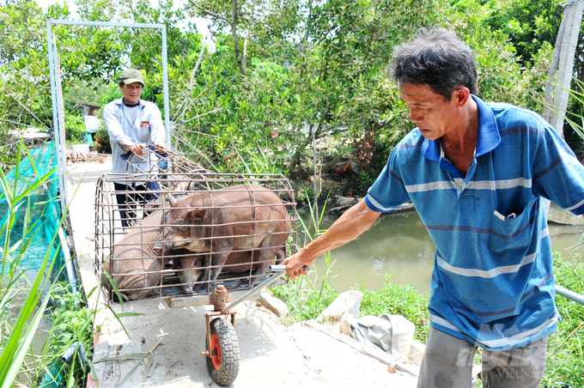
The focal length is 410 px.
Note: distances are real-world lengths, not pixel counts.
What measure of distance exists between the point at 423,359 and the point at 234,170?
4.99 meters

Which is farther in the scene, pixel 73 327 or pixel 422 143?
pixel 73 327

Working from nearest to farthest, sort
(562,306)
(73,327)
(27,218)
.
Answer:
(27,218) < (73,327) < (562,306)

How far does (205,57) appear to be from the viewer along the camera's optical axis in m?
7.89

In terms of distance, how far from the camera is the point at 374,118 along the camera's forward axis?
297 inches

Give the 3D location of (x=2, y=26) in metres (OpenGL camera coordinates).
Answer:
(-5.79, 3.35, -8.25)

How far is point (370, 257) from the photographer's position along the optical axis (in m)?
8.05

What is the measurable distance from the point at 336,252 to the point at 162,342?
539 centimetres

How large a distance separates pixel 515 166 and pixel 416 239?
311 inches

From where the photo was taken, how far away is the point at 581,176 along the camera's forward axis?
1432mm

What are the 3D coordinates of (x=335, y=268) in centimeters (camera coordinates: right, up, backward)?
(77, -132, -736)

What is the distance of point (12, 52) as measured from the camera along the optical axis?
8477 millimetres

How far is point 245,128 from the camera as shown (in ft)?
22.7

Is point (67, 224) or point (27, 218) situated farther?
point (67, 224)

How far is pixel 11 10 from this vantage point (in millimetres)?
8289

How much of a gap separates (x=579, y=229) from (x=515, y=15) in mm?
7275

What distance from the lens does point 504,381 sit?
5.40ft

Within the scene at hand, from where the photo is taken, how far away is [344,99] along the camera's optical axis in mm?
7641

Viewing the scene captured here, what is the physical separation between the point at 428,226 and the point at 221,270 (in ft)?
5.67

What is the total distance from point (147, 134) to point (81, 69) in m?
4.92

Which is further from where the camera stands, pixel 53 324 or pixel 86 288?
pixel 86 288

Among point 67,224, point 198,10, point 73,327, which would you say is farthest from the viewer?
point 198,10

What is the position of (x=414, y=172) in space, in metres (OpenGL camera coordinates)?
(0.53, 0.09, -1.79)
